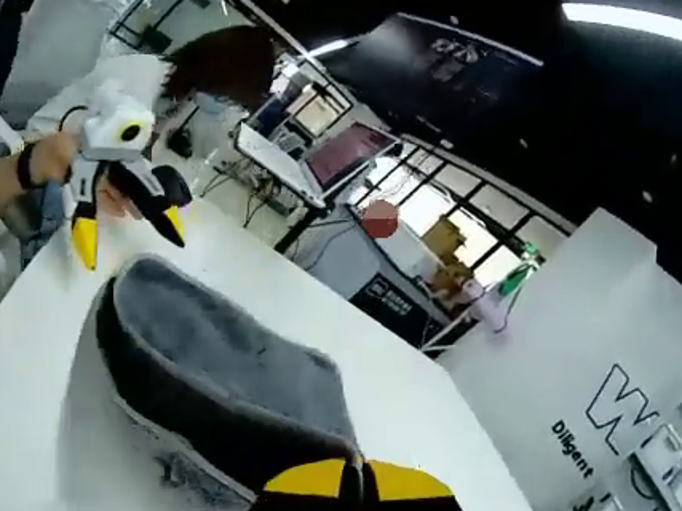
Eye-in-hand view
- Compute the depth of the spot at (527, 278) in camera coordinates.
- 2.772 m
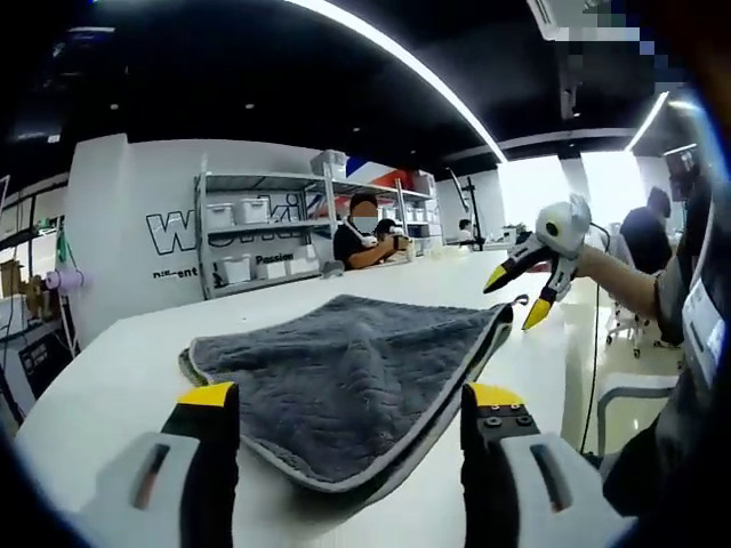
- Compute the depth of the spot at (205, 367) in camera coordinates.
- 0.229 m
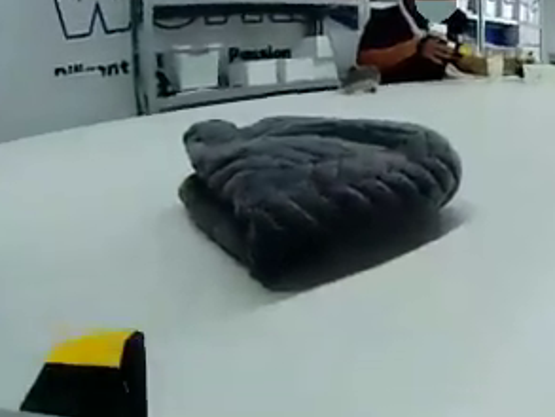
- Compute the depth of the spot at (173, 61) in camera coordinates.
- 2.490 m
